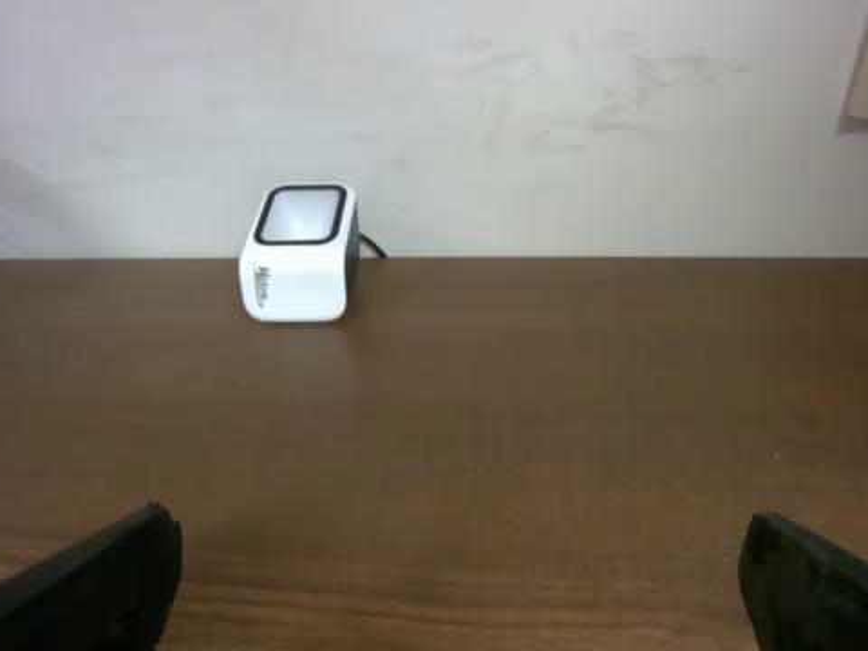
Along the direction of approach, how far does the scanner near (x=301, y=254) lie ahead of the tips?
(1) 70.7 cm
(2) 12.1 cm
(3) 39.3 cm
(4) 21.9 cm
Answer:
3
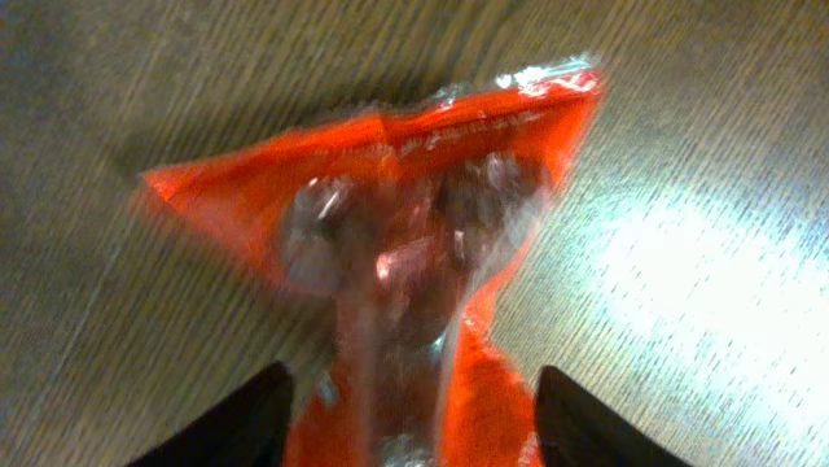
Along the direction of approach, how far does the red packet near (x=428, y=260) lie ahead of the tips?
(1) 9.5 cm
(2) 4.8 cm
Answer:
2
